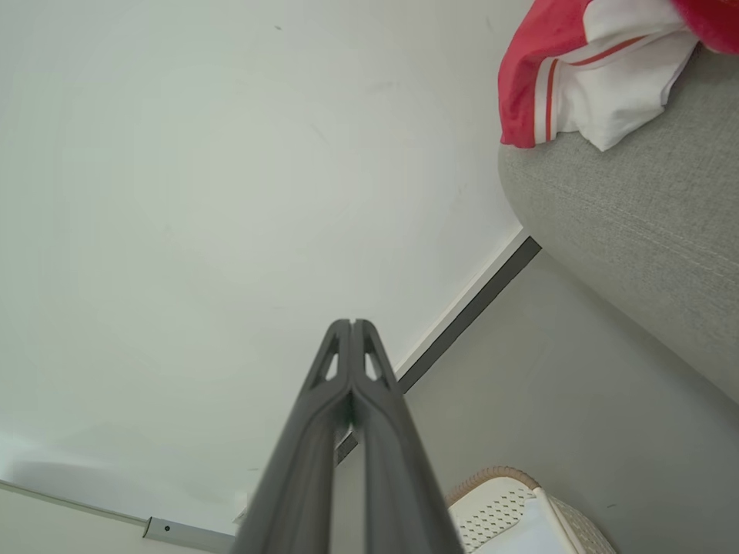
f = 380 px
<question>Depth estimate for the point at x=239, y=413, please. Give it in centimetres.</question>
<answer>85.3 centimetres.</answer>
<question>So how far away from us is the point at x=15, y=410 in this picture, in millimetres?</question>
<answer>772 millimetres.</answer>
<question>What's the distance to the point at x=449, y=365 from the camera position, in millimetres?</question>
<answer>814 millimetres.</answer>
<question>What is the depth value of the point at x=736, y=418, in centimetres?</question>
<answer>38.8 centimetres.</answer>
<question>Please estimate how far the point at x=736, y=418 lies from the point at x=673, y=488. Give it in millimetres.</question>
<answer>100 millimetres.</answer>
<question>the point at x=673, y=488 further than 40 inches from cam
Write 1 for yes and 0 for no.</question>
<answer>0</answer>
